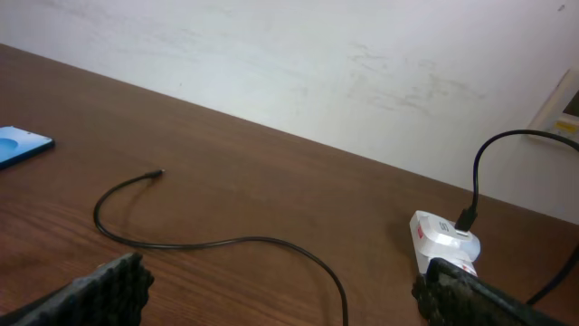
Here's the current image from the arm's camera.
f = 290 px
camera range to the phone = 376 mm.
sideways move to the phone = Left by 343 mm.
